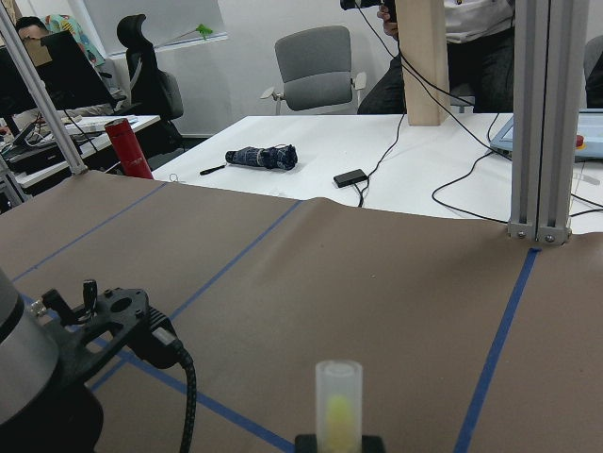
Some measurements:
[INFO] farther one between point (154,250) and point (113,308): Point (154,250)
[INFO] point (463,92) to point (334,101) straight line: 1283 mm
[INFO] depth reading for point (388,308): 524 mm
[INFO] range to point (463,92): 1407 mm
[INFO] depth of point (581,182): 836 mm
